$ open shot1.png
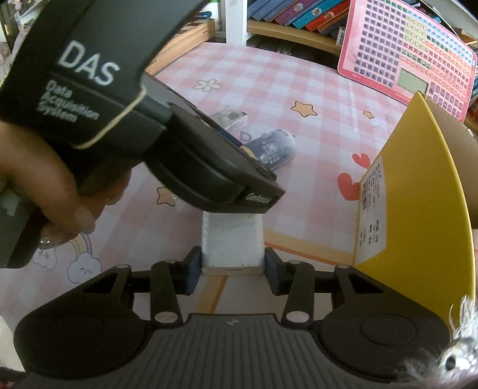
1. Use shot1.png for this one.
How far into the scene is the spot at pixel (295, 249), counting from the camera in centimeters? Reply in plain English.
Close to 17.3 cm.
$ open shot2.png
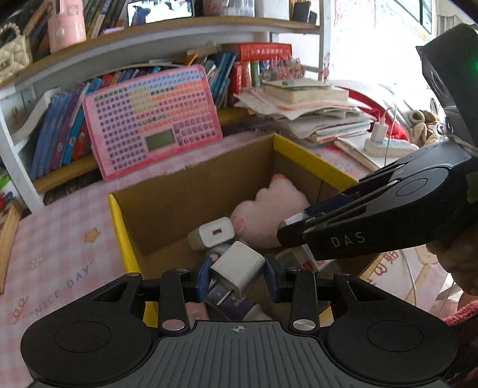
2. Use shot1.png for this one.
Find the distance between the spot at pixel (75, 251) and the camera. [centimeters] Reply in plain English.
I'd say 16.9 cm.
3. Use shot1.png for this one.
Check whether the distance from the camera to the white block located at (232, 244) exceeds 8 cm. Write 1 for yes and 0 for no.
1
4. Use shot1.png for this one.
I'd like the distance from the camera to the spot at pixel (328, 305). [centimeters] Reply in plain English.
It's 14.7 cm away.
